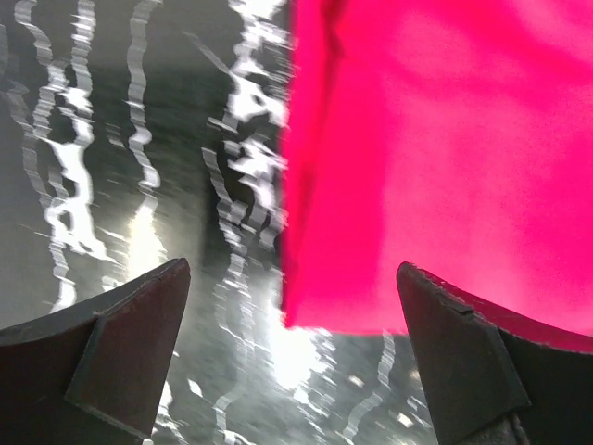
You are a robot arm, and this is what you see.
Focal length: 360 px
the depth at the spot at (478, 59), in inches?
Depth: 7.9 inches.
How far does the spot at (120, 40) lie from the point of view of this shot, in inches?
I'd say 7.3 inches.
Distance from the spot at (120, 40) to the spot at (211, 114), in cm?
They're about 5.8 centimeters apart.
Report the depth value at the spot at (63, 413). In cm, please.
It's 7.2 centimeters away.
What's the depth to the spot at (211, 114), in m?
Roughly 0.197 meters from the viewpoint.
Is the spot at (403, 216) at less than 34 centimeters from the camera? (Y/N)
Y
